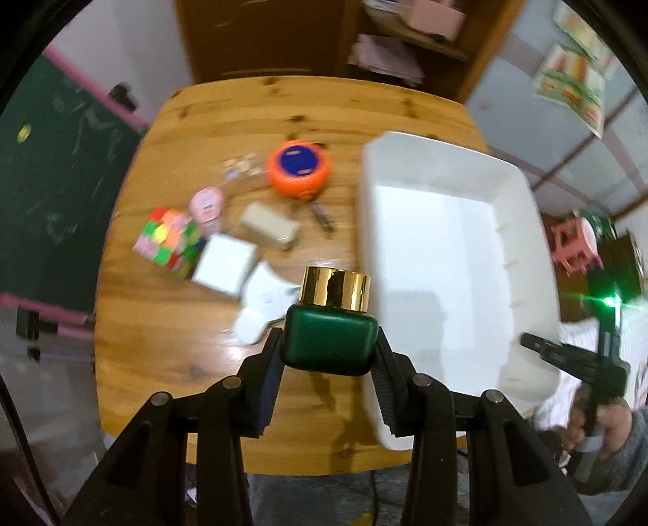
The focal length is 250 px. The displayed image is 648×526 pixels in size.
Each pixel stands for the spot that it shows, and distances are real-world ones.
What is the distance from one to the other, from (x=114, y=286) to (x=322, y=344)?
31.6cm

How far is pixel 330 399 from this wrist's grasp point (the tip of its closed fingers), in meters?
0.147

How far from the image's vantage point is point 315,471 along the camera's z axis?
0.691 ft

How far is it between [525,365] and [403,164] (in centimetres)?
32.1

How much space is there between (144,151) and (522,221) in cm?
59.3

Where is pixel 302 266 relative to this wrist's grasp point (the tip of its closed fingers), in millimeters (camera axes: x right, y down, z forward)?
(-24, -39, 144)

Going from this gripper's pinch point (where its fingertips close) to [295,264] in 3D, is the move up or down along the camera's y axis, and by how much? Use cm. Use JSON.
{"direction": "up", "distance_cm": 4.1}

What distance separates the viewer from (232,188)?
0.284 metres

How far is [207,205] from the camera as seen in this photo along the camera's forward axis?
266 mm

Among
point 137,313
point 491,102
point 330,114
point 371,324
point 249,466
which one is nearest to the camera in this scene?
point 371,324

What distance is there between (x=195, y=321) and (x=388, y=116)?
42.8cm

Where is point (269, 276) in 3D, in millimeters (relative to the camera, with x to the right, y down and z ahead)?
(-56, 6, 248)

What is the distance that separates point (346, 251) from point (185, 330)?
206 millimetres

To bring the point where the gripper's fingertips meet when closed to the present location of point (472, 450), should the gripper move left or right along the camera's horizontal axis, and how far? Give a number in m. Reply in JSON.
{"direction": "right", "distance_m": 0.043}

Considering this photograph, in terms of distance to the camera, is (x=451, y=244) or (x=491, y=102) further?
(x=491, y=102)

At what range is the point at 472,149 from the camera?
36.6 cm

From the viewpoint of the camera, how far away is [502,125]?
0.666m

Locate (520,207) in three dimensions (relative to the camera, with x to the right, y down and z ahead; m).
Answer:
(0.272, -0.087, 0.258)

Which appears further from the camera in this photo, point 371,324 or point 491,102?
point 491,102

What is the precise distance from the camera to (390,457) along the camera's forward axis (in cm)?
22.1

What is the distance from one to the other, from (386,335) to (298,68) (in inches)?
56.35

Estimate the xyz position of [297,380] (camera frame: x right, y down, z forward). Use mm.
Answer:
(-28, 114, 241)

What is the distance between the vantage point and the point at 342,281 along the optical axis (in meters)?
0.104

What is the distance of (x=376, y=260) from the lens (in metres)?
0.195

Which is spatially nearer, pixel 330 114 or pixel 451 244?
pixel 451 244

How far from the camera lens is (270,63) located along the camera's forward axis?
98.5cm

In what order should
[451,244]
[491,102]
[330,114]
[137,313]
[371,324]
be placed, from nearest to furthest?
1. [371,324]
2. [137,313]
3. [451,244]
4. [330,114]
5. [491,102]
